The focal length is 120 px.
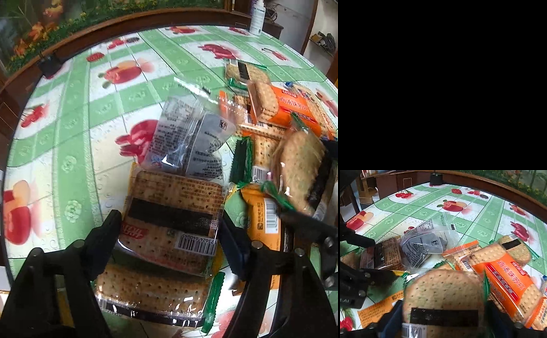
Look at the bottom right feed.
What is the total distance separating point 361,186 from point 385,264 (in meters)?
2.222

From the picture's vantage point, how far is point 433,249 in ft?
0.513

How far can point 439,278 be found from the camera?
109mm

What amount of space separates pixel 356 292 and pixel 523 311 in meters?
0.163

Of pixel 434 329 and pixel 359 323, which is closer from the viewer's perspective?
pixel 434 329

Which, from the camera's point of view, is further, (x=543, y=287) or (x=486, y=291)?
(x=543, y=287)

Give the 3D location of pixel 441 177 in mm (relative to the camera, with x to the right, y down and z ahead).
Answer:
(-12, -349, 453)

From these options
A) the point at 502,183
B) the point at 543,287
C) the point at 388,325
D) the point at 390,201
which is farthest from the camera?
the point at 502,183

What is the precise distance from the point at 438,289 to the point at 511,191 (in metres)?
1.134

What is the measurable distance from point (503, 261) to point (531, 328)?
0.332 ft

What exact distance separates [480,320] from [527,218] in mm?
439

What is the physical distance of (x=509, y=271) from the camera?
0.126m

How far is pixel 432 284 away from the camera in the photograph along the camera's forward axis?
10.6 centimetres

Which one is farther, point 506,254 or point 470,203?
point 470,203

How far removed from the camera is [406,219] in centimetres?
25.9

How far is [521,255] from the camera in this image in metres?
0.183

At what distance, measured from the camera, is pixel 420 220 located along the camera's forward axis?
257mm

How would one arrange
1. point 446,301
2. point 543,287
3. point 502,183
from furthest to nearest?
point 502,183, point 543,287, point 446,301

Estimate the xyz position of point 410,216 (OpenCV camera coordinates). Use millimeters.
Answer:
(-81, -93, 269)

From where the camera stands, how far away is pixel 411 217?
266 millimetres

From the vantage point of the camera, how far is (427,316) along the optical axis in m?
0.087

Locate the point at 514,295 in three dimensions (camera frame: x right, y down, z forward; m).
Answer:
(0.077, 0.042, 0.104)

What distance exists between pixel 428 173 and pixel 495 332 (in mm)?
1376
